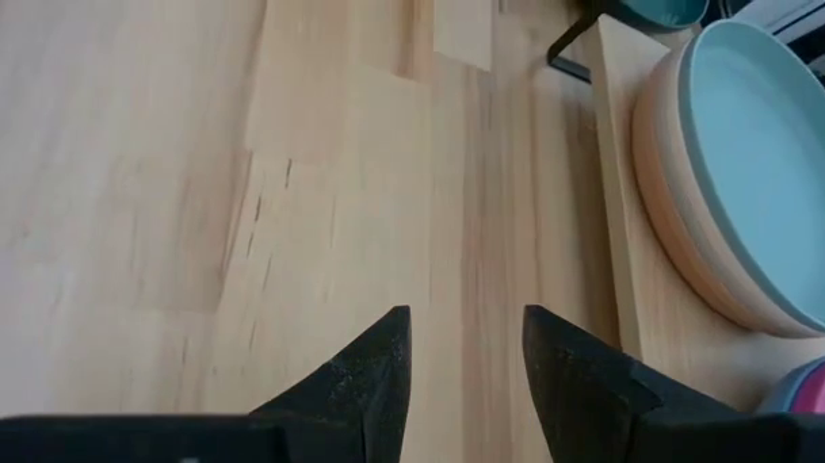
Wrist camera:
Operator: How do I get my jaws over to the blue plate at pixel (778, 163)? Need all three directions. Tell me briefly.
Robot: 21.2cm to the right, 0.8cm up and 18.3cm forward in the gripper frame.
